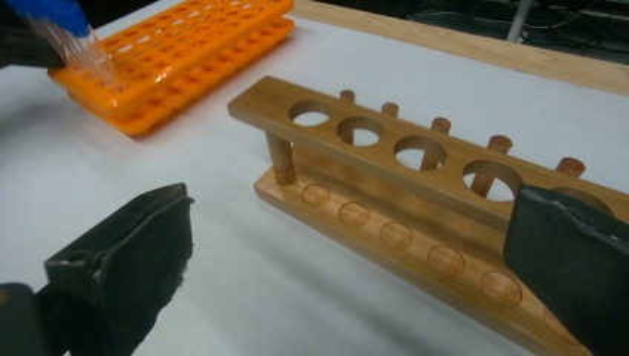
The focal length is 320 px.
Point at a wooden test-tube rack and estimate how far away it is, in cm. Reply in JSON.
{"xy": [416, 217], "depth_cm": 20.2}
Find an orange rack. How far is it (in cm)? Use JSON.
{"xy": [175, 54], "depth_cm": 31.1}
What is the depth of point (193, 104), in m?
0.33
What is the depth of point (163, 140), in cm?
29.8
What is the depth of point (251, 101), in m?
0.18
